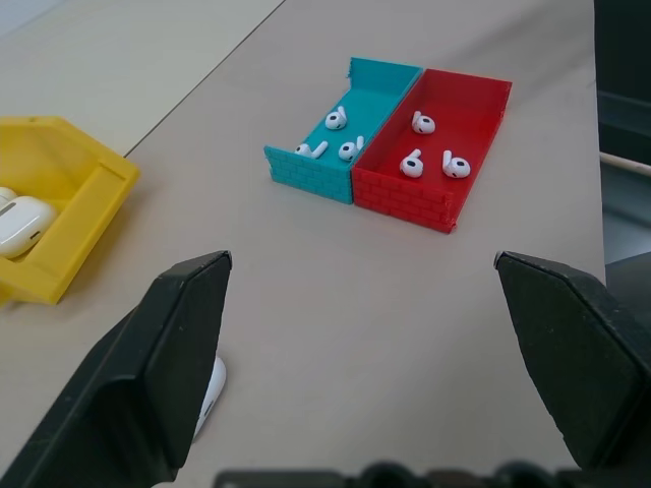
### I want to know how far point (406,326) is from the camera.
22.4 cm

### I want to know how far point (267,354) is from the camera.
22.3 cm

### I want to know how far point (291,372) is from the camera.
21.5 cm

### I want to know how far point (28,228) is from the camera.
28.4 cm

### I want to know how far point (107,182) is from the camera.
27.9 cm

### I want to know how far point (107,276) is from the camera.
27.4 cm

